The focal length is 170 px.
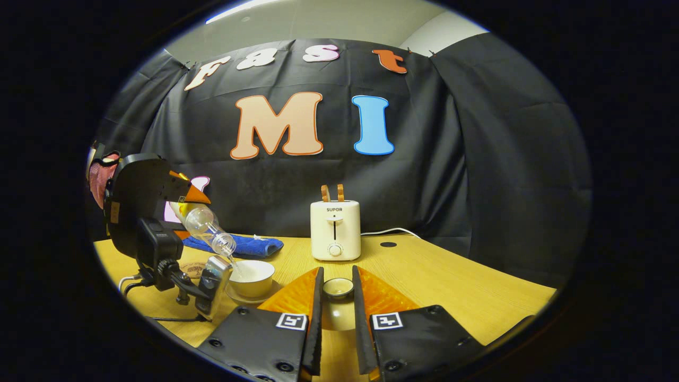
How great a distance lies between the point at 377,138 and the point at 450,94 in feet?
1.789

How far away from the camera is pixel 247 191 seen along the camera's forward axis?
64.2cm

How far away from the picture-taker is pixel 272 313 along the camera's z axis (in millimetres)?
60

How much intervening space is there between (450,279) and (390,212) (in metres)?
0.434

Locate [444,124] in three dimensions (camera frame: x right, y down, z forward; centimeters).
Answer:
(47.9, -36.5, 60.4)

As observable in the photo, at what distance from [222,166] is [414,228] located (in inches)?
35.54

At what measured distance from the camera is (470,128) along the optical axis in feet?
1.636

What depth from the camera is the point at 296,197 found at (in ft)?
2.194

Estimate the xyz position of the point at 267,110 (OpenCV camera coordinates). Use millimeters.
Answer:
(-326, -435, 629)

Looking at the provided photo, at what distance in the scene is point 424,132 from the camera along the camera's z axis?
0.627 metres

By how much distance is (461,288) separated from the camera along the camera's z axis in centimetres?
19.6

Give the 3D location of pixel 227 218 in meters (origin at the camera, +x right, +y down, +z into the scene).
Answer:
(-0.505, 0.121, 0.635)

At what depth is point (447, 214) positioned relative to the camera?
59.6 cm

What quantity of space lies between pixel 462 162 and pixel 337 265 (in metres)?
0.649

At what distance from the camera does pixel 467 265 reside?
27.7 cm

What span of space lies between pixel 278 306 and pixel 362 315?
49 mm

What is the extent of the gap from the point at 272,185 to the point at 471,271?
73.0 centimetres

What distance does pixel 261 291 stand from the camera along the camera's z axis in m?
0.199
